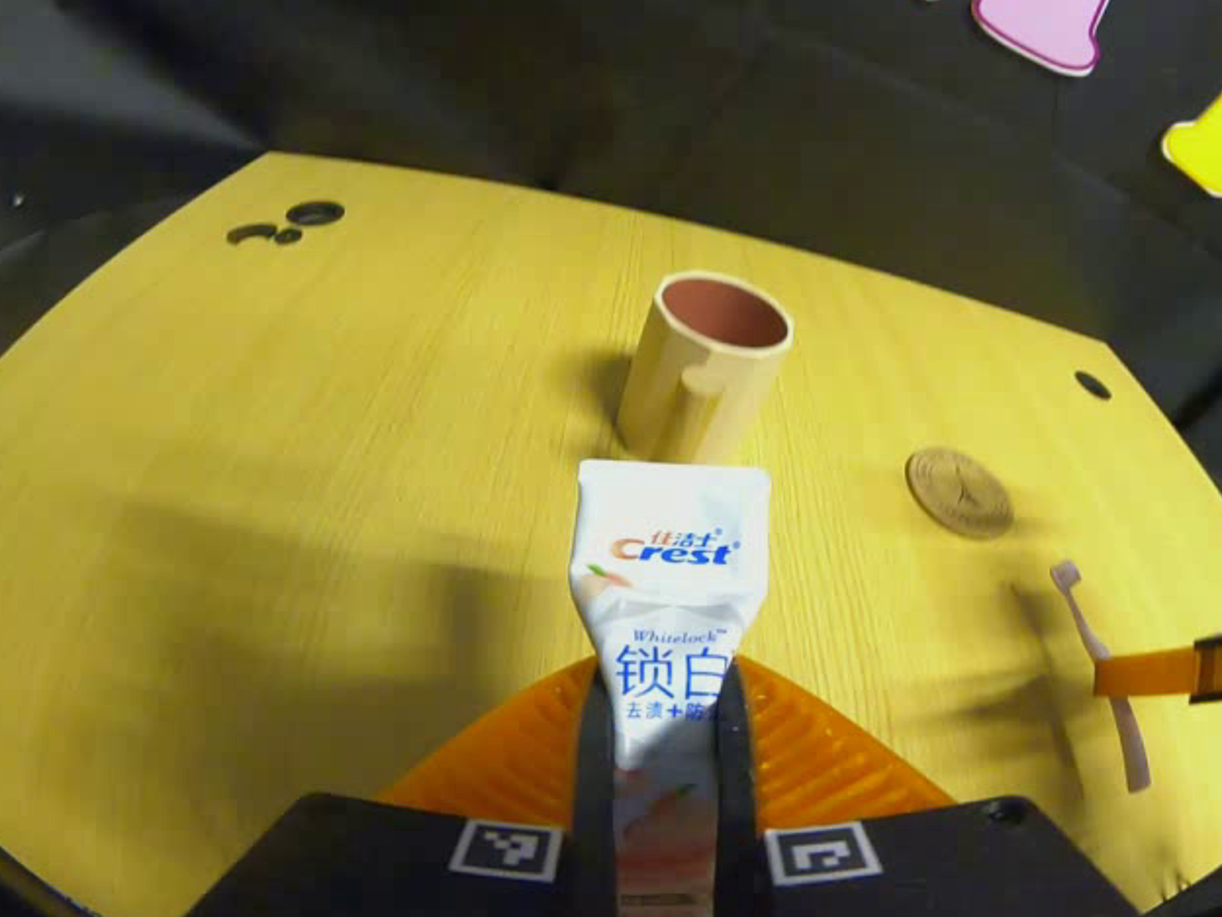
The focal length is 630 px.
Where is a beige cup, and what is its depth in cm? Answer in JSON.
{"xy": [704, 363], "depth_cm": 30.3}
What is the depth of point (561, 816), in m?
0.075
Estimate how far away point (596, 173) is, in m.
0.561
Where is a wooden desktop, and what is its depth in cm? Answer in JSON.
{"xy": [204, 453], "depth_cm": 26.5}
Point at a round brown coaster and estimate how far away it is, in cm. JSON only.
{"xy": [958, 492], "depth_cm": 41.7}
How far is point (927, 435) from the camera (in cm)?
46.1
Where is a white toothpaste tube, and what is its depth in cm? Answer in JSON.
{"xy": [670, 577], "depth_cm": 13.5}
